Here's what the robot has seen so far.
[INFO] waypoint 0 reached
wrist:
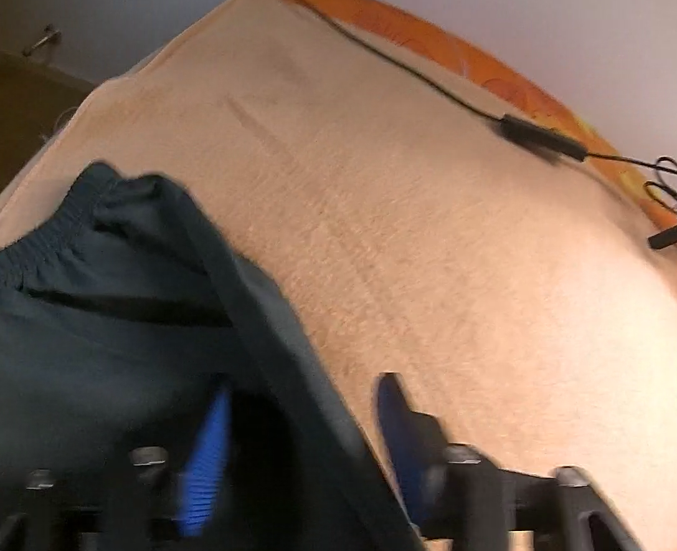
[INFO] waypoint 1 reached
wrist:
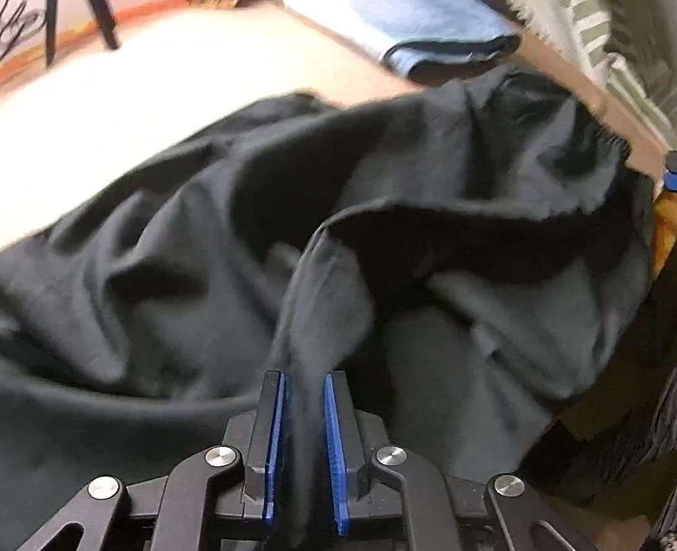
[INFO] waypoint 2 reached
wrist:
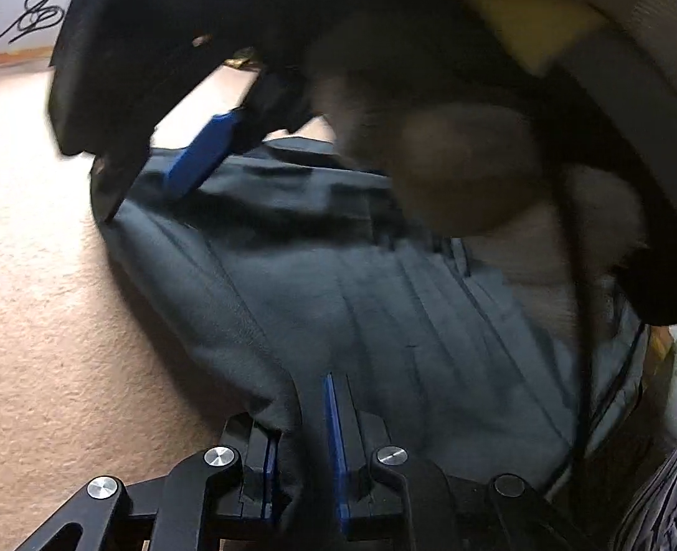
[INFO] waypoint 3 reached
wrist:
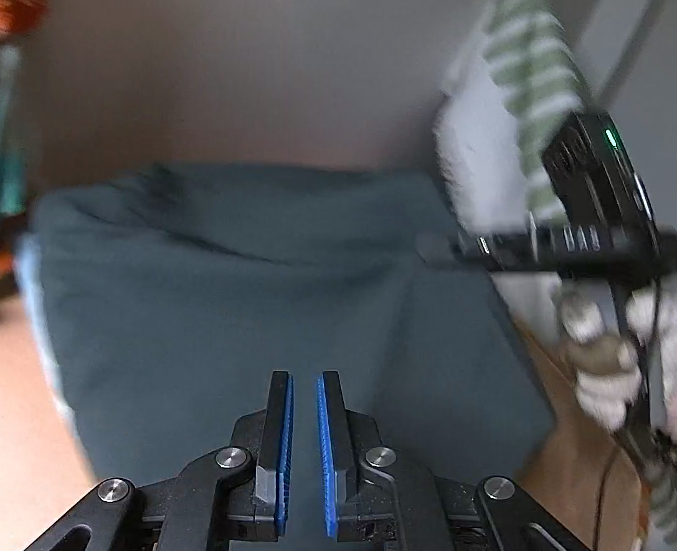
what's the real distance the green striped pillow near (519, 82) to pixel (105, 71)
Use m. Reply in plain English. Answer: The real-world distance between the green striped pillow near (519, 82) and pixel (105, 71) is approximately 0.425m.
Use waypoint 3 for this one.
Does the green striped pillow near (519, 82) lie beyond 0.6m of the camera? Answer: No
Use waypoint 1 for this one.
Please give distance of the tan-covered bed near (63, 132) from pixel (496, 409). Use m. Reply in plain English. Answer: In the real scene, the tan-covered bed near (63, 132) and pixel (496, 409) are separated by 0.329m, point to point.
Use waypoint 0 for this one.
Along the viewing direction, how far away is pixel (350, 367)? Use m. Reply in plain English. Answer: Seen from the camera, pixel (350, 367) lies at a depth of 0.139m.
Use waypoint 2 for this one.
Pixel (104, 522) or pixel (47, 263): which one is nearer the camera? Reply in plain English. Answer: Pixel (104, 522) and pixel (47, 263) differ in depth, and the closer of them is pixel (104, 522).
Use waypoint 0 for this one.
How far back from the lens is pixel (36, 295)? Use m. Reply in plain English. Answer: The z-distance from the camera to pixel (36, 295) is 0.112m.
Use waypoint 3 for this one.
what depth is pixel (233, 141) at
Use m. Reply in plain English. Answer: Seen from the camera, pixel (233, 141) lies at a depth of 0.309m.
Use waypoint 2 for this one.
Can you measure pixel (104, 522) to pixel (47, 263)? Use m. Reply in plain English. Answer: In the real scene, pixel (104, 522) and pixel (47, 263) are separated by 0.141m, point to point.
